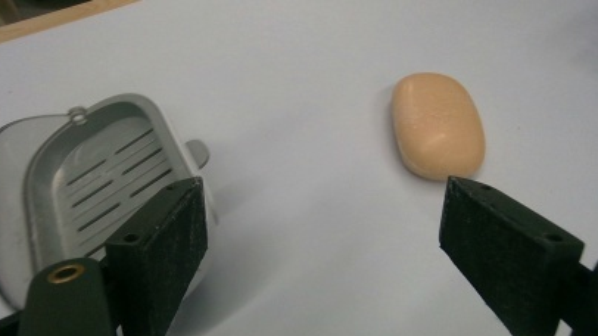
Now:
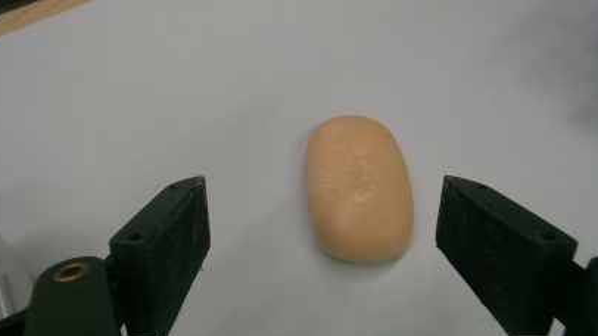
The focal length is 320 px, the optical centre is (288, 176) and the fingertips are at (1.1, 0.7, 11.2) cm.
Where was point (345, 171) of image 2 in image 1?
[429, 107]
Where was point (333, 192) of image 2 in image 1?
[421, 121]
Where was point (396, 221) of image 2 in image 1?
[473, 145]
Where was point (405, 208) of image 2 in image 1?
[479, 136]
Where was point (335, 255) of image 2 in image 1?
[419, 170]
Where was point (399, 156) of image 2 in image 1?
[471, 101]
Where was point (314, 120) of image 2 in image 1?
[397, 76]
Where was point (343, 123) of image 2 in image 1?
[423, 76]
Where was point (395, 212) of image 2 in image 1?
[471, 138]
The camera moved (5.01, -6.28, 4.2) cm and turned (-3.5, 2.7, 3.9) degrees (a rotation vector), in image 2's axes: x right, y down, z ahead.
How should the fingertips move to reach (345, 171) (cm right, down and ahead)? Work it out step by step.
In image 1: (429, 107)
Lens distortion: small
With the camera's turn undone = (429, 107) rotated by (3.5, -2.7, -3.9) degrees = (408, 79)
Parallax in y = 79 - 171 = -92 px
Pixels from centre = 79 - 176 = -97 px
Depth = (focal length * move down - pixels from centre * move ahead) / parallax = (320 * (-6.28) - (-97) * 4.2) / (-92) = (-2009.6 - (-407.4)) / (-92) = -1602.2 / (-92) = 17.4 cm
Right of the camera = (x - centre x) * depth / focal length = (345 - 288) * 17.4 / 320 = 3.1 cm
Down from the camera = (y - centre y) * depth / focal length = (171 - 176) * 17.4 / 320 = -0.3 cm
Offset = (right, down, depth) - fingertips = (3.1, -0.3, 17.4) - (1.1, 0.7, 11.2) = (2.0, -1.0, 6.2) cm
Between the fingers? no
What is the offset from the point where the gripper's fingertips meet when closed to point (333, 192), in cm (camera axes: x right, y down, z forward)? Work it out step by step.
In image 1: (421, 121)
Lens distortion: small
With the camera's turn undone = (421, 121) rotated by (3.5, -2.7, -3.9) degrees = (401, 93)
Parallax in y = 93 - 192 = -99 px
Pixels from centre = 93 - 176 = -83 px
Depth = (focal length * move down - pixels from centre * move ahead) / parallax = (320 * (-6.28) - (-83) * 4.2) / (-99) = (-2009.6 - (-348.6)) / (-99) = -1661 / (-99) = 16.8 cm
Right of the camera = (x - centre x) * depth / focal length = (333 - 288) * 16.8 / 320 = 2.4 cm
Down from the camera = (y - centre y) * depth / focal length = (192 - 176) * 16.8 / 320 = 0.8 cm
Offset = (right, down, depth) - fingertips = (2.4, 0.8, 16.8) - (1.1, 0.7, 11.2) = (1.3, 0.1, 5.6) cm
Between the fingers? no
